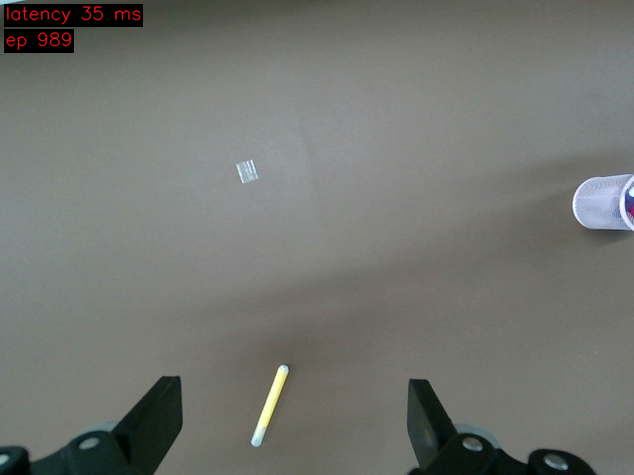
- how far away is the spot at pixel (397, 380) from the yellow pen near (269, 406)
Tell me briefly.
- Roughly 200 millimetres in a straight line.
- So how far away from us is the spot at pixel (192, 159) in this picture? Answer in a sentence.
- I'd estimate 548 millimetres.
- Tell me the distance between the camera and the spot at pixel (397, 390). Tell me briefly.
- Estimated at 599 millimetres.
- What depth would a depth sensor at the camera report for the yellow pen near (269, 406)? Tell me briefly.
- 579 millimetres, roughly.
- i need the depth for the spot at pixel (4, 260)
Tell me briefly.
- 545 millimetres, roughly.
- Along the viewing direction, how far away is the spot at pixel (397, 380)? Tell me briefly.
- About 597 millimetres from the camera.
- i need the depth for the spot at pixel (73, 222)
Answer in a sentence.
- Its depth is about 546 millimetres.
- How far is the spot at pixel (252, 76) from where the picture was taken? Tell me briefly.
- 543 millimetres from the camera.
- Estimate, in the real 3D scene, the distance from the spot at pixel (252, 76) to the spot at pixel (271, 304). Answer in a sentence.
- It comes to 331 millimetres.
